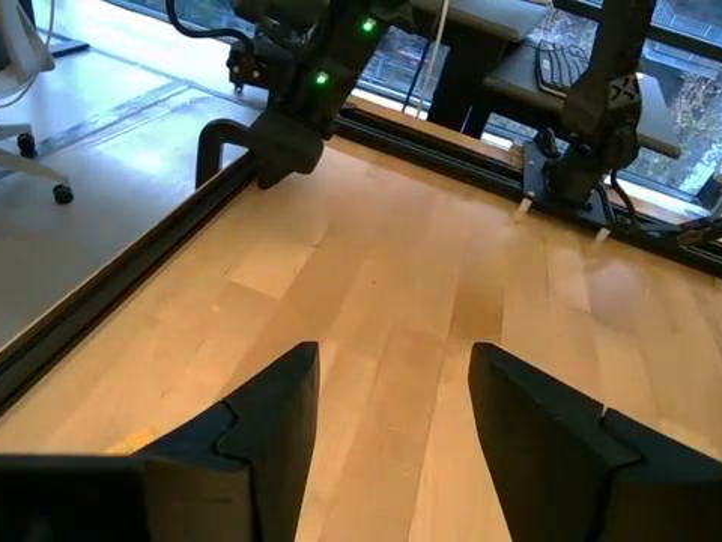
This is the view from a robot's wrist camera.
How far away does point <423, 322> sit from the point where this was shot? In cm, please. Around 42.8 cm.
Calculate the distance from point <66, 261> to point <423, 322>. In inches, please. That's roughly 58.5 in.
